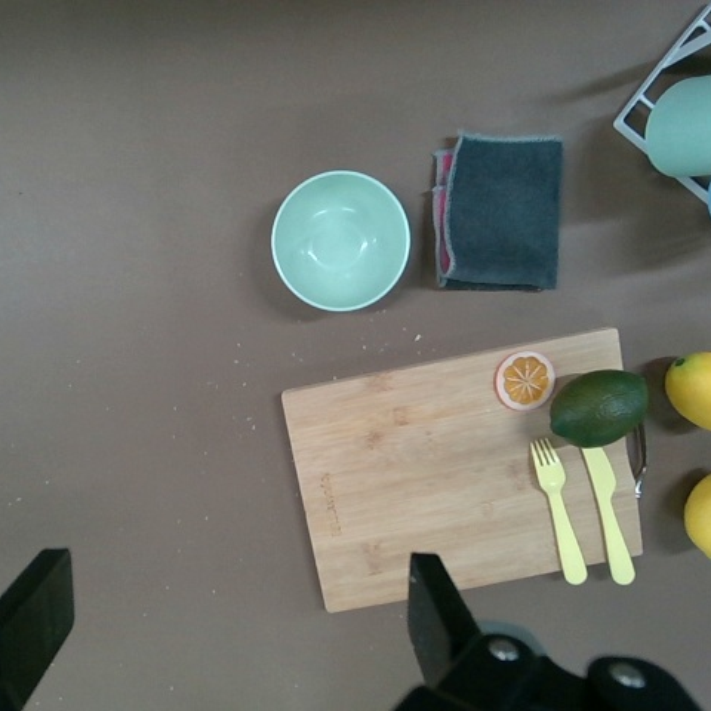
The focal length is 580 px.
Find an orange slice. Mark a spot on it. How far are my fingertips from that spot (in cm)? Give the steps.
Where the fingertips would meet: pixel (246, 566), depth ~ 16.4 cm
Orange slice: pixel (525, 378), depth ~ 54.5 cm
Ahead = object depth - fingertip depth = 54.5 - 16.4 = 38.1 cm
Right of the fingertips ~ 24.1 cm
Down from the fingertips ~ -4.0 cm
Distance = sqrt(ahead**2 + right**2 + down**2) = sqrt(38.1**2 + 24.1**2 + (-4.0)**2) = 45.3 cm
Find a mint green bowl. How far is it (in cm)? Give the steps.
Location: (341, 243)
Opposite edges: (340, 171), (340, 310)
Apparent size = 310 - 171 = 139 px
True size ~ 12.0 cm
Distance from the camera = focal length * true size / apparent size = 580 * 12.0 / 139 = 50.1 cm
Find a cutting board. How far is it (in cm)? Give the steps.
Location: (414, 458)
Opposite edges: (448, 358), (492, 582)
Apparent size = sqrt((492 - 448)**2 + (582 - 358)**2) = 228 px
True size ~ 23.7 cm
Distance from the camera = focal length * true size / apparent size = 580 * 23.7 / 228 = 60.3 cm
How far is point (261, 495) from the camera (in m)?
0.584
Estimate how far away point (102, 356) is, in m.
0.567
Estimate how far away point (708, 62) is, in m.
0.515
